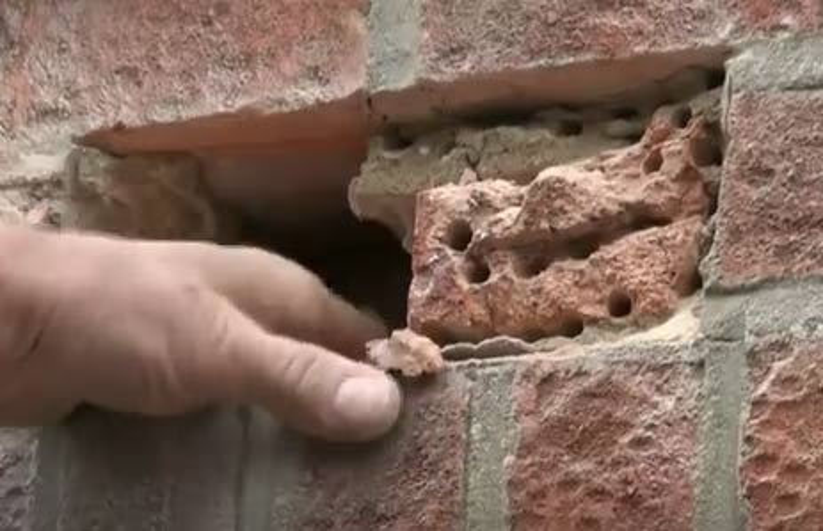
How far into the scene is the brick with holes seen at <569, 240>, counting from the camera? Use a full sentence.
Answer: The estimated depth of the brick with holes seen at <569, 240> from the camera is 107.5 cm.
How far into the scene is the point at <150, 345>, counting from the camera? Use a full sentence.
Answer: The estimated depth of the point at <150, 345> from the camera is 104.9 cm.
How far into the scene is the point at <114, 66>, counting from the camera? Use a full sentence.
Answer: The estimated depth of the point at <114, 66> from the camera is 117.5 cm.
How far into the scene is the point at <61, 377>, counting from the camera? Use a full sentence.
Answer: The estimated depth of the point at <61, 377> from the camera is 106.6 cm.
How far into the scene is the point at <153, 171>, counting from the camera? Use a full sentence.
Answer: The estimated depth of the point at <153, 171> from the camera is 117.3 cm.
